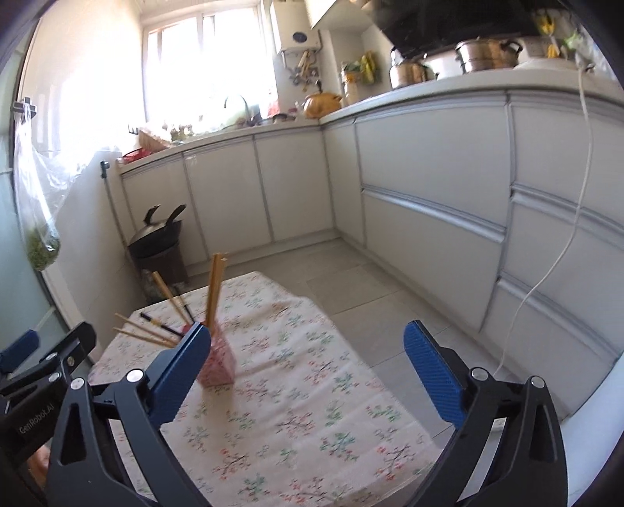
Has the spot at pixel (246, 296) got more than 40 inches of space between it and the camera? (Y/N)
N
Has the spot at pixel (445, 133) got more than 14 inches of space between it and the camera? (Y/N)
Y
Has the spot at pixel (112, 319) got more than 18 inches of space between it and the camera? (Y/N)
Y
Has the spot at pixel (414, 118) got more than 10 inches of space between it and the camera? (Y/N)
Y
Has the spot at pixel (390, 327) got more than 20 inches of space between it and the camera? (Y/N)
Y
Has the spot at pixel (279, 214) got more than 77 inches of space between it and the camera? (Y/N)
N
